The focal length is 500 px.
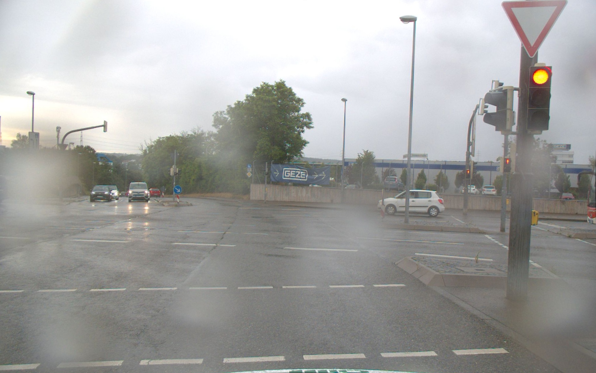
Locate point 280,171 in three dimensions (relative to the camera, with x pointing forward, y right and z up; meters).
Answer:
(45.16, -2.05, 0.99)

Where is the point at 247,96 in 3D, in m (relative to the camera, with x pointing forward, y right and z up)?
(53.89, -5.92, 8.93)

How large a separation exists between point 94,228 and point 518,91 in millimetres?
14824

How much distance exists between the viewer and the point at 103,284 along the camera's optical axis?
7612mm

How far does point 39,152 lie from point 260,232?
2968cm

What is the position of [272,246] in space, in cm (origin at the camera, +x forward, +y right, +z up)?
(1249, -75, -149)

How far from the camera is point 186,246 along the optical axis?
12212mm

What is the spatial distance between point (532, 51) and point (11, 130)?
39918mm

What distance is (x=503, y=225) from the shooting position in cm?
1967

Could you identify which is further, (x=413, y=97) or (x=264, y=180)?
(x=264, y=180)

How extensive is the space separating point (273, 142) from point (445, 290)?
4389cm

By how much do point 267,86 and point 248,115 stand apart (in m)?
3.82

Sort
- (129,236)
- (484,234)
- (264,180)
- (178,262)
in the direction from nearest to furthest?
1. (178,262)
2. (129,236)
3. (484,234)
4. (264,180)

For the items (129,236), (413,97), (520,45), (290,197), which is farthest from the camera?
(290,197)

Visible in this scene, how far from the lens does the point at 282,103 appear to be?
48915mm

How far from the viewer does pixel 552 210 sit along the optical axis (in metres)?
33.2

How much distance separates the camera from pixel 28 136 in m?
38.2

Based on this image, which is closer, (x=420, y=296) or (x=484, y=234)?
(x=420, y=296)

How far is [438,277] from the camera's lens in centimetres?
799

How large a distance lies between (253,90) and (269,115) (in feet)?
12.5

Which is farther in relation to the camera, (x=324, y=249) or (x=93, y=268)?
(x=324, y=249)

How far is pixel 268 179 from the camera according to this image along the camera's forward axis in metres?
49.4

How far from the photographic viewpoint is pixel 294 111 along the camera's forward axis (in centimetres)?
5260
